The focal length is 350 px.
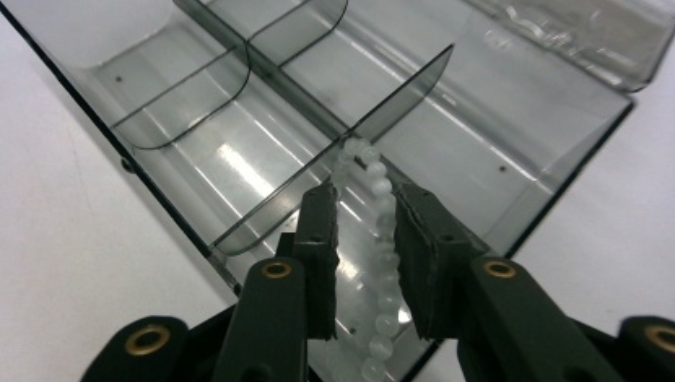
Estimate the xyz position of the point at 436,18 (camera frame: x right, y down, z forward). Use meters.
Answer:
(0.051, -0.089, 0.181)

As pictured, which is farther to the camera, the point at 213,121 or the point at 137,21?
the point at 137,21

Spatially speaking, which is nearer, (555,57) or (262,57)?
(555,57)

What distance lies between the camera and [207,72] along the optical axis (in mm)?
162

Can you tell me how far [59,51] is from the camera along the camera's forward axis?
6.71 inches

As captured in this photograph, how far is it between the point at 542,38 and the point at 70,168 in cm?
18.6

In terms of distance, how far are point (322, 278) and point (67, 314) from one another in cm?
10.6

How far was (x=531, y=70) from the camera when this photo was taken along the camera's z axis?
16.9cm

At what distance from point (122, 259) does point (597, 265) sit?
0.177 m

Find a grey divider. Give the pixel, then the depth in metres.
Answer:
(381, 121), 0.139 metres

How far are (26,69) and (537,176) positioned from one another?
0.237 metres

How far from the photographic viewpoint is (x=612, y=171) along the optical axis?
149 mm

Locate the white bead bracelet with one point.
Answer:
[387, 260]

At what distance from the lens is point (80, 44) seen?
17.2cm

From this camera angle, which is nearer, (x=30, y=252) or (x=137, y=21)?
(x=30, y=252)

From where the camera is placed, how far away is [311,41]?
0.168 m

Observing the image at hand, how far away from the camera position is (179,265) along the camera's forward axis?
0.128m

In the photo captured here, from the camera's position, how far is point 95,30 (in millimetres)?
177

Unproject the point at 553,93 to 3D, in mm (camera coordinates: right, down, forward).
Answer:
(100, -45, 164)
